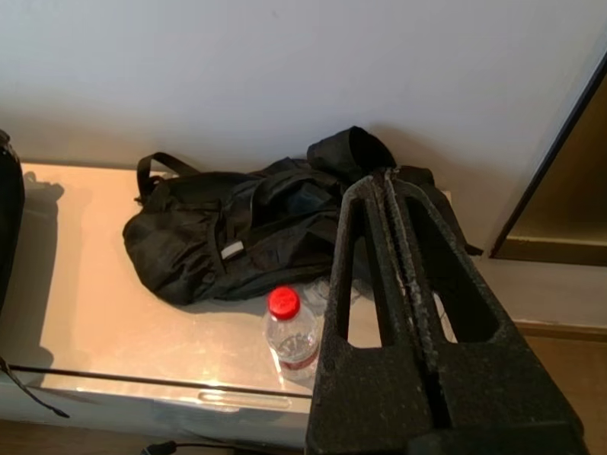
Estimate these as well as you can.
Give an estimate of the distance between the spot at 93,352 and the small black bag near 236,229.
Roughly 26.3 cm.

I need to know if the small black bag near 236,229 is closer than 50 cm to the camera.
Nope.

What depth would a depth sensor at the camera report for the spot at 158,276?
Roughly 67.2 cm.

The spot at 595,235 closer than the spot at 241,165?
Nope.

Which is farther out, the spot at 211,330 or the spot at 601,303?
The spot at 601,303.

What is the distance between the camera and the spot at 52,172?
Roughly 87.0 cm.

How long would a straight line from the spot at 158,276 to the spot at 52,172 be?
Roughly 35.6 cm.

